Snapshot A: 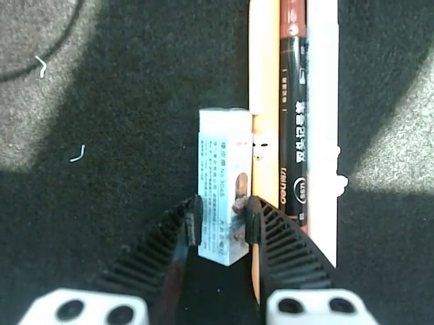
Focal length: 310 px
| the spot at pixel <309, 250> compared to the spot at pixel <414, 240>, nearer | the spot at pixel <309, 250> |
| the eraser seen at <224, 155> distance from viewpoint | 13.3 cm |
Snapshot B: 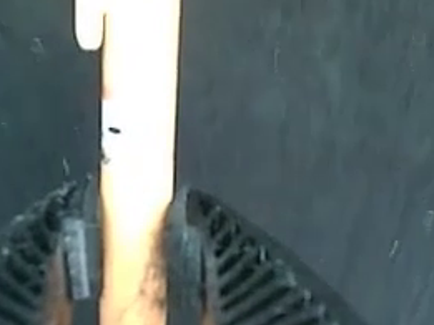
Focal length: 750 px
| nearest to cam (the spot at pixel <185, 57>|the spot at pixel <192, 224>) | the spot at pixel <192, 224> |
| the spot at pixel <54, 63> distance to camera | 17.0 cm |
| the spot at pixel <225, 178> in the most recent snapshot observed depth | 18.6 cm |
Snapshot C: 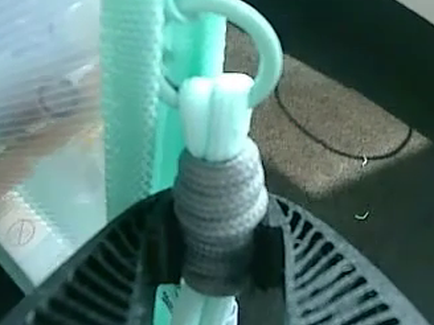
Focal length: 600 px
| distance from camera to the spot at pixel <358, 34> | 42.8 cm |
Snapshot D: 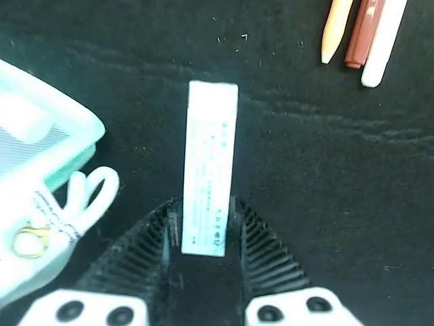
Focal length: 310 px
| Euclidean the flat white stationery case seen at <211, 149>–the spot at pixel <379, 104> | 15.3 cm |
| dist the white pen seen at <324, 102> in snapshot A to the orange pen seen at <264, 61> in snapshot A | 3.2 cm |
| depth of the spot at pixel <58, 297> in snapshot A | 7.6 cm |
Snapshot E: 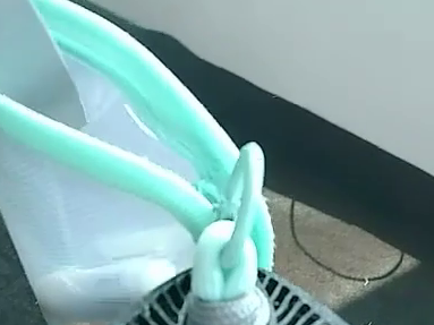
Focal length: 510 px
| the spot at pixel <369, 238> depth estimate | 43.1 cm |
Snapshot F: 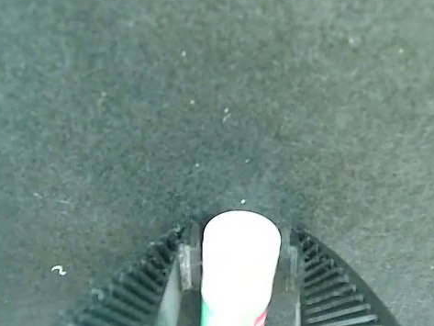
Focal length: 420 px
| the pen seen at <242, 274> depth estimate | 11.7 cm |
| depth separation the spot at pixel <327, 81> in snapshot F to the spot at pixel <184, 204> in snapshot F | 2.2 cm |
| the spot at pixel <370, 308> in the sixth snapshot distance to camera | 9.2 cm |
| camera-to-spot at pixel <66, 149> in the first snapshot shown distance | 14.8 cm |
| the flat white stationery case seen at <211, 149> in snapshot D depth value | 13.0 cm |
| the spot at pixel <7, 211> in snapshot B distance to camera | 18.2 cm |
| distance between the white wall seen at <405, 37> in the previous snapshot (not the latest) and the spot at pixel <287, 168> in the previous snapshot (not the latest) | 15.2 cm |
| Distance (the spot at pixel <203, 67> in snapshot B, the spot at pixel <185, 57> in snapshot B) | 0.5 cm |
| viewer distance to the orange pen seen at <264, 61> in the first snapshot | 13.6 cm |
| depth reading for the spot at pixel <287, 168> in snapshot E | 47.9 cm |
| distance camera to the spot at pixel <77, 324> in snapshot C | 9.4 cm |
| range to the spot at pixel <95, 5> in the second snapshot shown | 12.1 cm |
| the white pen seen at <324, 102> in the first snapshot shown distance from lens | 13.6 cm |
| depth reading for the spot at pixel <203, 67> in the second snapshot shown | 17.4 cm |
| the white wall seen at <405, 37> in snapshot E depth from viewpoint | 41.6 cm |
